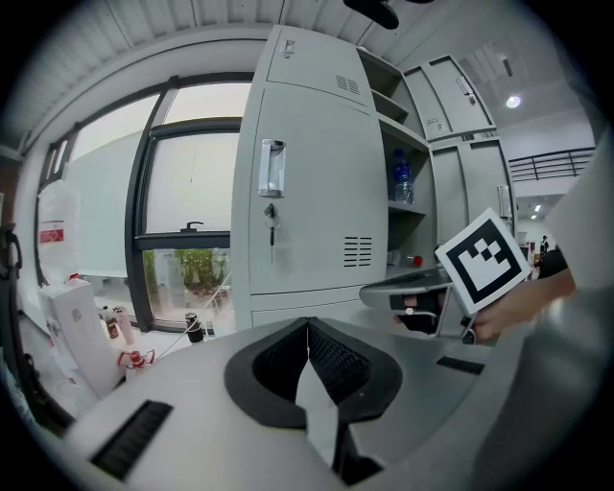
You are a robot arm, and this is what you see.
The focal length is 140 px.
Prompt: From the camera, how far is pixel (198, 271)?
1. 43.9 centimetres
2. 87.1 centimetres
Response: 2.

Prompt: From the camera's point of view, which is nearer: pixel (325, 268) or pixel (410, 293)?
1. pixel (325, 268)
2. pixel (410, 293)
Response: 2.

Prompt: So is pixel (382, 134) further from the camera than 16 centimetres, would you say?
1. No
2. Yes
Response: 2.

